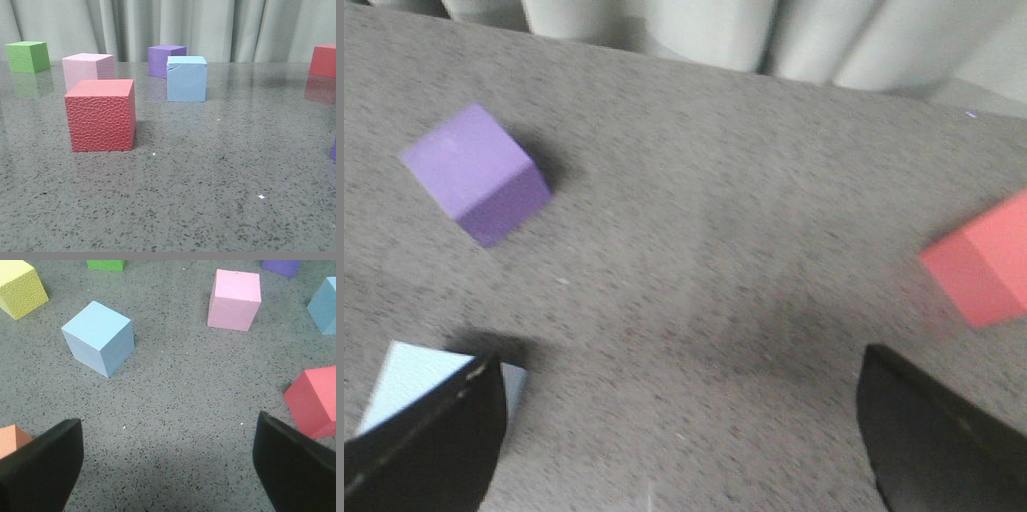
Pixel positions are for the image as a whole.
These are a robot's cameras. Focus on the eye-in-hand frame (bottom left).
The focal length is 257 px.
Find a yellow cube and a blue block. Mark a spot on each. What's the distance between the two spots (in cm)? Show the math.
Yellow cube: pixel (18, 289), depth ≈ 36.4 cm
Blue block: pixel (324, 297), depth ≈ 38.5 cm
Gap in the image plane ≈ 44.2 cm
Depth gap = 38.5 − 36.4 = 2.1 cm
Total distance = √(gap in the image plane² + depth gap²) = √(44.2² + 2.1²) = 44.2 cm
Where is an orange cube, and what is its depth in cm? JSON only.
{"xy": [13, 438], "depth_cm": 23.5}
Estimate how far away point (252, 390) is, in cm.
34.1
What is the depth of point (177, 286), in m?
0.446
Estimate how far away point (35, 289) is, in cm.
38.6
